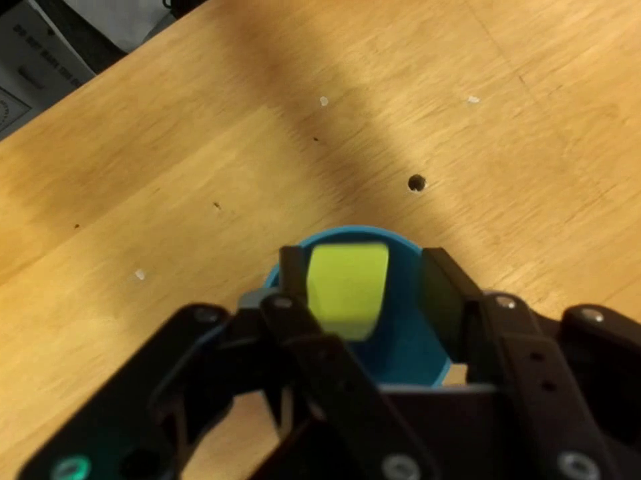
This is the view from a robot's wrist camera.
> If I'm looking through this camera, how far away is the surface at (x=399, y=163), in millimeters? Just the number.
288
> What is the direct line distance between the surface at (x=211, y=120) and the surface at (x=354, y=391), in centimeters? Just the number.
22.9
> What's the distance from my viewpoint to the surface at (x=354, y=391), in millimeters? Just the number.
86
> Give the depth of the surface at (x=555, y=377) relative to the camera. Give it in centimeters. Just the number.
9.4
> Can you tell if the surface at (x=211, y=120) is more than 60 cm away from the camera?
No
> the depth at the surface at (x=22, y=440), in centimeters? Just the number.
26.6
